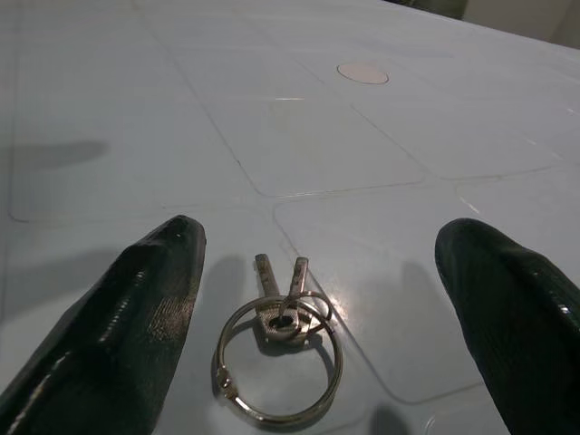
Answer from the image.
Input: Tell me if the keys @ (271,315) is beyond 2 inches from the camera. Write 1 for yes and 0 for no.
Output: 1
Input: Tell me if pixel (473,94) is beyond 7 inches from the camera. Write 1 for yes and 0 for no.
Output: 1
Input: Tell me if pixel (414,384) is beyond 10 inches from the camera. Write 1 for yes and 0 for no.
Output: 0
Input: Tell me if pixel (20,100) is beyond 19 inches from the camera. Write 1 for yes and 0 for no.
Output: 0
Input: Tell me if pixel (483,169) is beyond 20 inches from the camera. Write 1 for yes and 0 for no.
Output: 0
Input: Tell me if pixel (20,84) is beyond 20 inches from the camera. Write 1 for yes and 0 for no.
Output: 0
